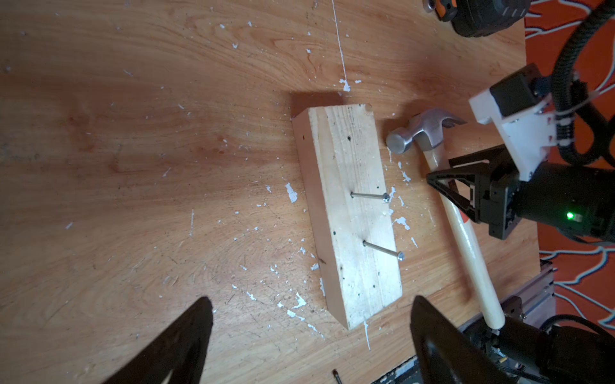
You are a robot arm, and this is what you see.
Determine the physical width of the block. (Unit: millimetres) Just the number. 85
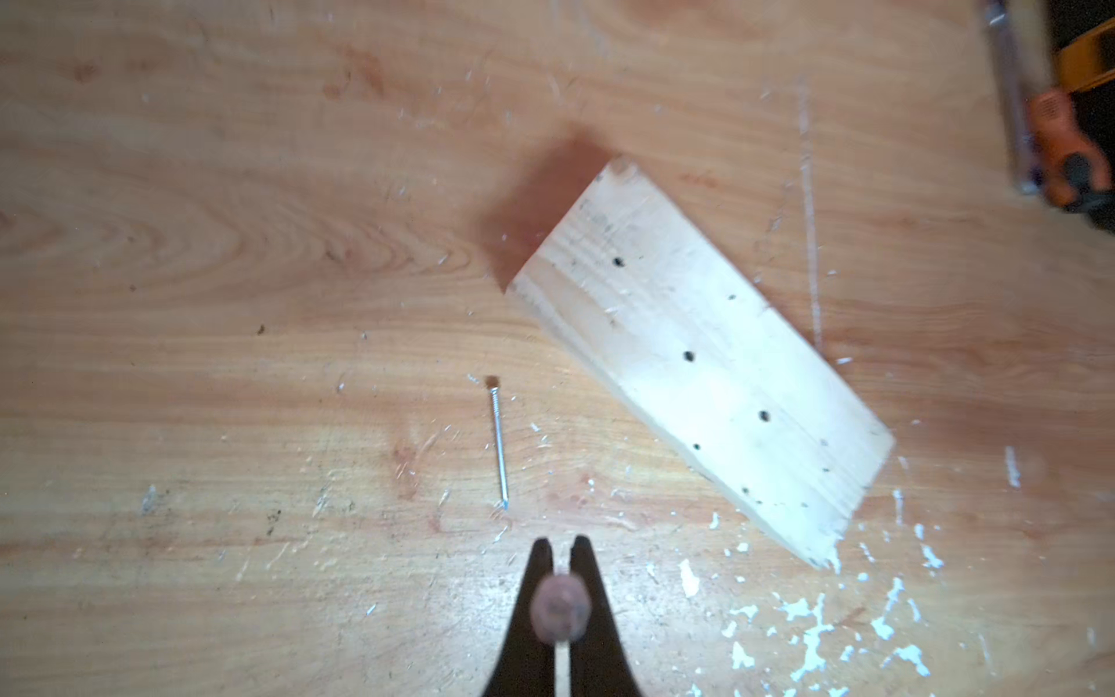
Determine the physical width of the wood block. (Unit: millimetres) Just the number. 82
